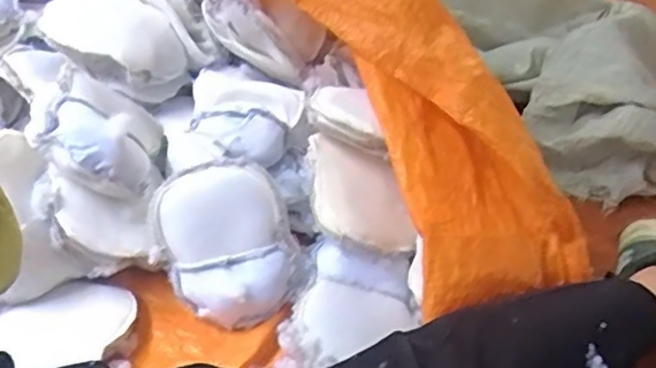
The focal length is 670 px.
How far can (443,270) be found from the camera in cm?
72.5

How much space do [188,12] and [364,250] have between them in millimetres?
441

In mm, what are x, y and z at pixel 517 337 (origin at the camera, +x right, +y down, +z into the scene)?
(175, 142, 617)

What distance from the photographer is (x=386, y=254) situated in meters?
0.768

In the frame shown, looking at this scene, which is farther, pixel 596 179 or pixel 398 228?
pixel 596 179

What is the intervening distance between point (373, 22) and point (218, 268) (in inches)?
14.09

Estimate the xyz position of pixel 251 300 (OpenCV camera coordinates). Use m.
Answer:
(-0.085, 0.129, 0.740)

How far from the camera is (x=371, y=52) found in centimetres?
83.0

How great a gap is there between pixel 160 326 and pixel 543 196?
46.5cm

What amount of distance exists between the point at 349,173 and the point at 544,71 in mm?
562

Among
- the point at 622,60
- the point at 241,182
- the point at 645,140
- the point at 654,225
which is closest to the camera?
the point at 241,182

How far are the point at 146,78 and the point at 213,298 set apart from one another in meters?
0.330

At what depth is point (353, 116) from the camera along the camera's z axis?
797mm

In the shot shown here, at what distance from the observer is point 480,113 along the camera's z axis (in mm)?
767

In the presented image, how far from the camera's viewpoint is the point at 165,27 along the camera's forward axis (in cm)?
96.0

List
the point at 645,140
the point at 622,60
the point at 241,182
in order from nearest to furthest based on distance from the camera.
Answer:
the point at 241,182 → the point at 645,140 → the point at 622,60

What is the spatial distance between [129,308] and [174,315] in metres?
0.052

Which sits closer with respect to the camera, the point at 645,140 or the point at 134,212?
the point at 134,212

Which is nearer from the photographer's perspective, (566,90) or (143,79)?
(143,79)

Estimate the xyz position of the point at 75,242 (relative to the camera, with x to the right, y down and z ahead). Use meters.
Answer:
(-0.273, 0.063, 0.722)

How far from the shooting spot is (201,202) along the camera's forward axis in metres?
0.756

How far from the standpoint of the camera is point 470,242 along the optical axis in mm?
741

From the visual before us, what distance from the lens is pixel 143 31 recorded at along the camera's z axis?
937 millimetres
